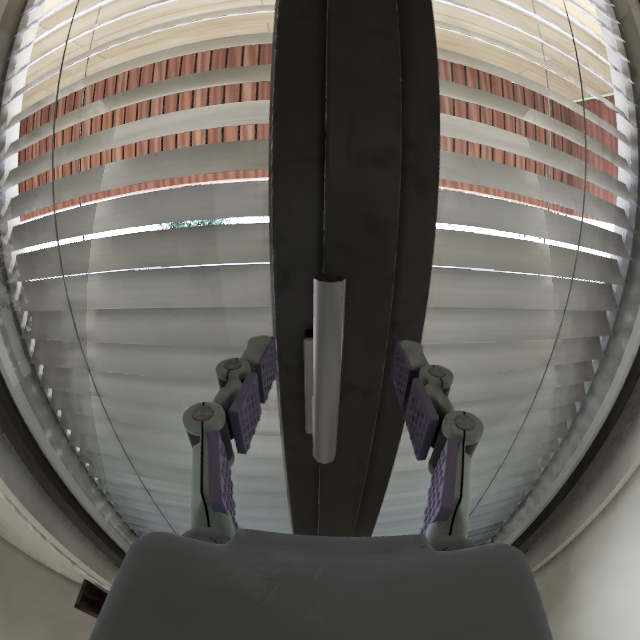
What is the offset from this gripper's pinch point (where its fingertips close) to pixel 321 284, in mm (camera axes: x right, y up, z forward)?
(-6, 43, 8)

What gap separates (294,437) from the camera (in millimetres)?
287

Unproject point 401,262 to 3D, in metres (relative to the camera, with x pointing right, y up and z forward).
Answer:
(0.063, 0.044, 0.221)

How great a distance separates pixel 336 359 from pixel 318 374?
1.4 centimetres

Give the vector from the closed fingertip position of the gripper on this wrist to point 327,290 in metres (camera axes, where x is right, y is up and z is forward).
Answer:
(-0.003, 0.040, 0.008)

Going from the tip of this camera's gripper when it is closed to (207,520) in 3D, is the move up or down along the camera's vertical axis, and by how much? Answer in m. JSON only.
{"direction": "down", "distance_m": 0.026}

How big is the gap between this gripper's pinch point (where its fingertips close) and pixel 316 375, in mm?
33

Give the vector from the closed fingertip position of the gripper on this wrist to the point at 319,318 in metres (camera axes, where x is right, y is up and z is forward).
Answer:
(-0.007, 0.026, 0.015)

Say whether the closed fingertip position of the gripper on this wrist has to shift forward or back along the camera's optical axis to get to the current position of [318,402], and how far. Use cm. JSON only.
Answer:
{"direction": "forward", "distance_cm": 3.6}

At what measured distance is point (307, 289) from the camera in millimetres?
227

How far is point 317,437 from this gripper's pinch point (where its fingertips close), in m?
0.071

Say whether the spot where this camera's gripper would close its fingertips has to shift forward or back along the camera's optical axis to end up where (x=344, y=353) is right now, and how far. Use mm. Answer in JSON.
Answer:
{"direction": "forward", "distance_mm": 98}

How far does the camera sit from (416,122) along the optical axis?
17.9 centimetres

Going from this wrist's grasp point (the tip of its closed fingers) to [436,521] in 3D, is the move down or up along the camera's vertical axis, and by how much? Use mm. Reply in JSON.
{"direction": "down", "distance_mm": 27}

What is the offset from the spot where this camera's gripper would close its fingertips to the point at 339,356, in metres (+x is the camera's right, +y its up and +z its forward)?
(0.004, 0.005, 0.026)

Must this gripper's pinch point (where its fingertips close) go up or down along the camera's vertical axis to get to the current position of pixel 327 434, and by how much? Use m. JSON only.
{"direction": "down", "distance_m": 0.048}

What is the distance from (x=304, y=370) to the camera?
0.838ft

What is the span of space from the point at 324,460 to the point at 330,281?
4.97 inches

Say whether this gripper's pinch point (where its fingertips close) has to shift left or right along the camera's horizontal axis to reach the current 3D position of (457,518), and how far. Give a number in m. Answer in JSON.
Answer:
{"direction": "right", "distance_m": 0.029}
